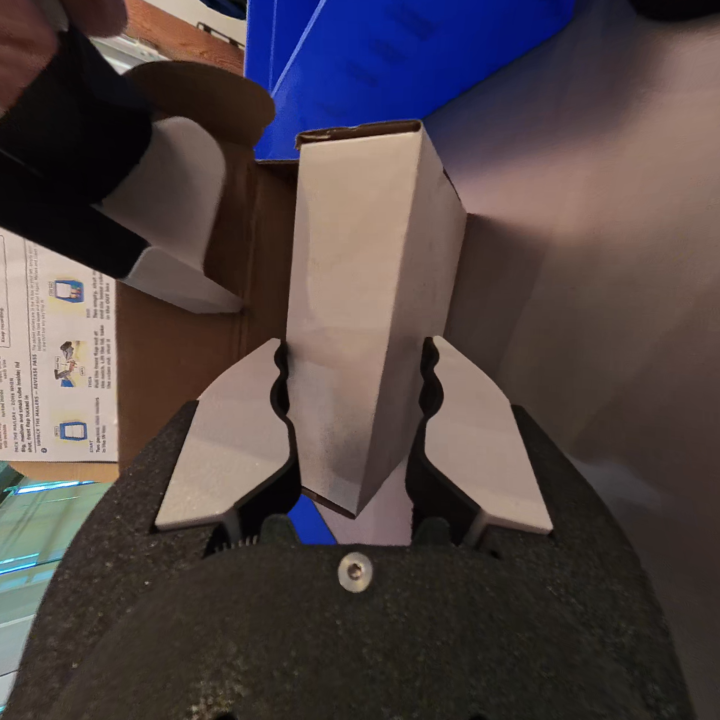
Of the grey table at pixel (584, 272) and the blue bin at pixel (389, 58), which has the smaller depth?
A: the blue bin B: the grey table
B: the grey table
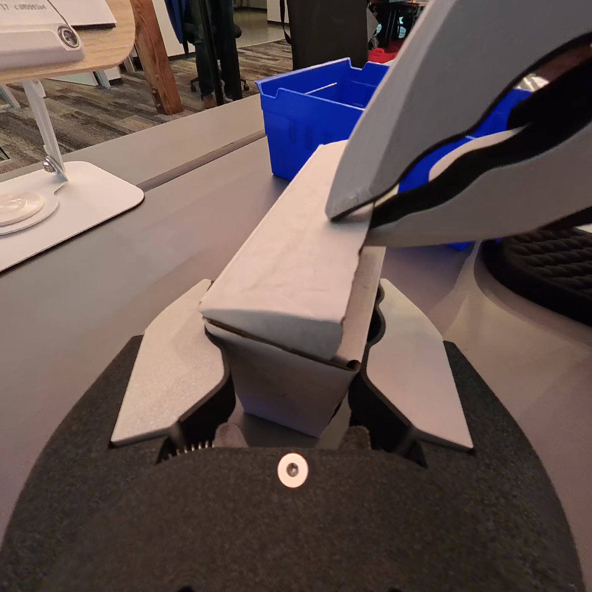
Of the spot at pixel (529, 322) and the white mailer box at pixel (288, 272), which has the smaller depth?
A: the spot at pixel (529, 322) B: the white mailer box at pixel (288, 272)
B: the white mailer box at pixel (288, 272)
